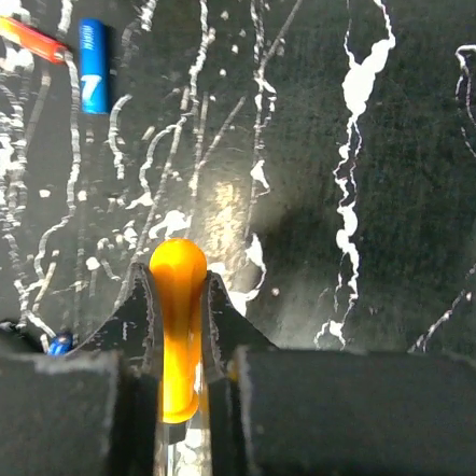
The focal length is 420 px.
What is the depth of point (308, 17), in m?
0.16
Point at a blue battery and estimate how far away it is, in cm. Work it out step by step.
Position in the image: (93, 30)
Edge pixels: (93, 19), (95, 113)
Apparent size = √((95 − 93)² + (113 − 19)²) = 94 px
Physical size ≈ 4.3 cm
Distance = focal length × physical size / apparent size = 420 × 4.3 / 94 = 19.2 cm
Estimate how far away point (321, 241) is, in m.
0.17
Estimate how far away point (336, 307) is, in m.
0.17
